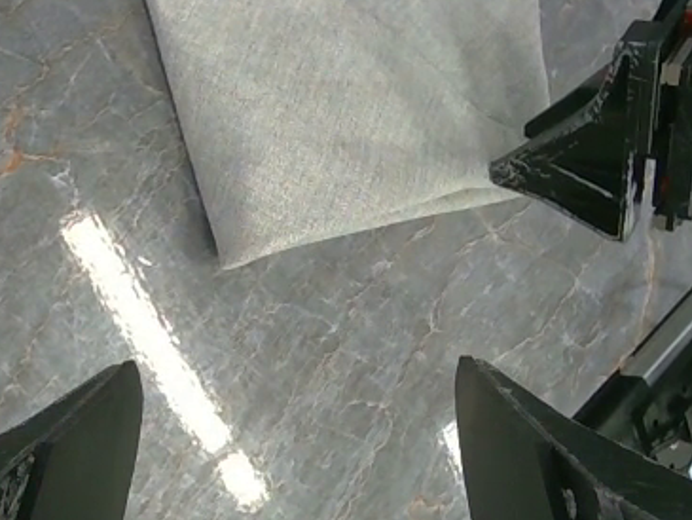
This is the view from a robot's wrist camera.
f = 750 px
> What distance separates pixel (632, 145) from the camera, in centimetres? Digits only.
32.2
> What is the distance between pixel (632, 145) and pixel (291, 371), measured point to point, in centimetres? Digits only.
18.4
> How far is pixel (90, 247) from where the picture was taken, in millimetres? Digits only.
303
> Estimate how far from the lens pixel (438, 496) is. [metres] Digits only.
0.419
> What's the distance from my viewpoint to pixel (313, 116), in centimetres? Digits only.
33.6
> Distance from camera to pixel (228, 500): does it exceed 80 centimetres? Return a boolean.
false
